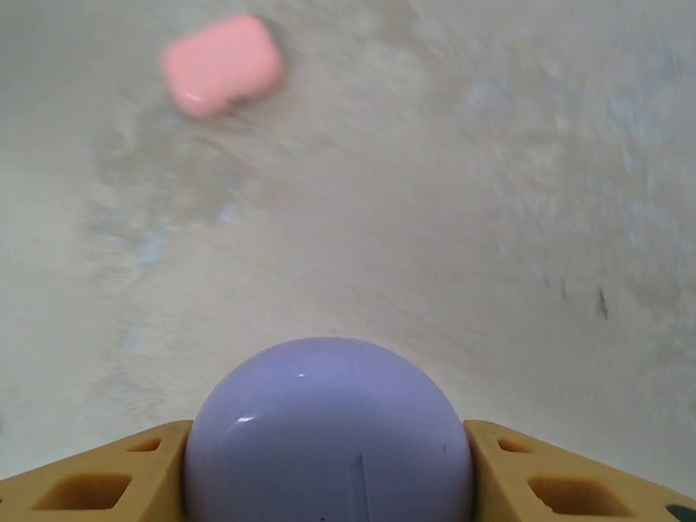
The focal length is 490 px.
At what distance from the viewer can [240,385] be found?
0.254 feet

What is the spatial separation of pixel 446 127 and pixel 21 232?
22.7 cm

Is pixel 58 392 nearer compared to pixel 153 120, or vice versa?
pixel 58 392

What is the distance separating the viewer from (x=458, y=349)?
22.2 centimetres

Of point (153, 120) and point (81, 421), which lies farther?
point (153, 120)

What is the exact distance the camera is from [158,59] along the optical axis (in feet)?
0.889

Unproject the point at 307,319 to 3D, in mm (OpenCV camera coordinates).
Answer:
(-19, 28, 228)

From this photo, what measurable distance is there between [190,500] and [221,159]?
202 millimetres

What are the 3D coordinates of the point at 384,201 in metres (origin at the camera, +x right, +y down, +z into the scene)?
(0.018, -0.029, 0.243)

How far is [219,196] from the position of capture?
0.809 feet

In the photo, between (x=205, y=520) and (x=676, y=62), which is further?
(x=676, y=62)

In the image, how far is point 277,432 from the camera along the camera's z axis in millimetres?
73

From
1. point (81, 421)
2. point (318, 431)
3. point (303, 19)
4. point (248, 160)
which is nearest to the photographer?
point (318, 431)

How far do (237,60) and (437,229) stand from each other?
0.132 m

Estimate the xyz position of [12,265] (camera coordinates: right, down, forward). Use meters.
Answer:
(-0.172, 0.002, 0.240)

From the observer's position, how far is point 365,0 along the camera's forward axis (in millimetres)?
276

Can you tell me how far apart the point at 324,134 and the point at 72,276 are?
0.483ft

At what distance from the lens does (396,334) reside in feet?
0.737

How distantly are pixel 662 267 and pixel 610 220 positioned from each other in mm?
31

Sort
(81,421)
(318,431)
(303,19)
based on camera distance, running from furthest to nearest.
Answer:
(303,19) → (81,421) → (318,431)

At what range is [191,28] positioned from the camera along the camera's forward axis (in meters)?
0.276

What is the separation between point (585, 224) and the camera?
0.236m
